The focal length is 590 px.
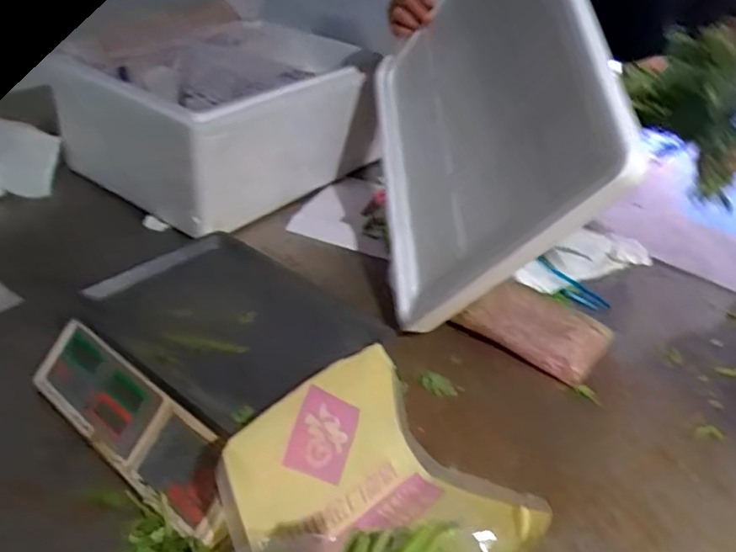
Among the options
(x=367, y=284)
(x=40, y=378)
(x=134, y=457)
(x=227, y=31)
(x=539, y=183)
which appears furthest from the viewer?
(x=227, y=31)

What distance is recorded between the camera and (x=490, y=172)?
0.94m

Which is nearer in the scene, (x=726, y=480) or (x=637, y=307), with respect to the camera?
(x=726, y=480)

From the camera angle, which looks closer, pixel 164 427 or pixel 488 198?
pixel 164 427

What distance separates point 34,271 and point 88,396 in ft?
1.68

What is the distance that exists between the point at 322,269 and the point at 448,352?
0.31 m

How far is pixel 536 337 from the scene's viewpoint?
0.90m

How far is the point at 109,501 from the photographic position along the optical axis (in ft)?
2.10

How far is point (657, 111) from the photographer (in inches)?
33.03

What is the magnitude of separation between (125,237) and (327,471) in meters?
0.70

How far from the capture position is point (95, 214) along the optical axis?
1.15 m

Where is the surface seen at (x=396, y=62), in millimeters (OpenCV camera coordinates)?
(62, -472, 1313)

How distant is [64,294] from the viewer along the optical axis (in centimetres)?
106.8

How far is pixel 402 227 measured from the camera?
1.10 m

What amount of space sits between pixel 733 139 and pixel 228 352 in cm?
68.1

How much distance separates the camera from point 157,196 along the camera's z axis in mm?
1279

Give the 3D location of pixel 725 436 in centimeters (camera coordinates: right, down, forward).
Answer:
(50.5, 22.6, 83.7)

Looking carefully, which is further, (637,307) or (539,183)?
(637,307)

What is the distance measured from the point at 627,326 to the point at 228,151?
0.79 metres

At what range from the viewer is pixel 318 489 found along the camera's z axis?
2.056 ft

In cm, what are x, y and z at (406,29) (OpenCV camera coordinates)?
(8.2, -52.5, 126.5)

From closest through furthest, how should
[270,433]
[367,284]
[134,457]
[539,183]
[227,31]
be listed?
1. [270,433]
2. [134,457]
3. [539,183]
4. [367,284]
5. [227,31]

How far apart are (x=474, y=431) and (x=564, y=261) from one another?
51.7cm
